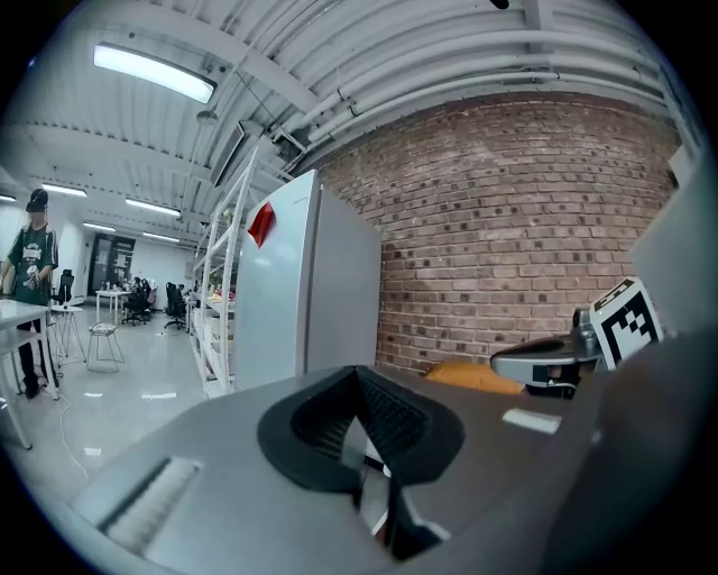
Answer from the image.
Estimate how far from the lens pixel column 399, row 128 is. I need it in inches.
39.8 inches
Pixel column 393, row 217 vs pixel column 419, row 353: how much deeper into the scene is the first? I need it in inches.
6.8 inches
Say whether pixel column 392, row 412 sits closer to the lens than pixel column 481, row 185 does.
Yes
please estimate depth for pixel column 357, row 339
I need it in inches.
28.0 inches
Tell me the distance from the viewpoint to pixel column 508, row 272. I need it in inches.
24.0 inches
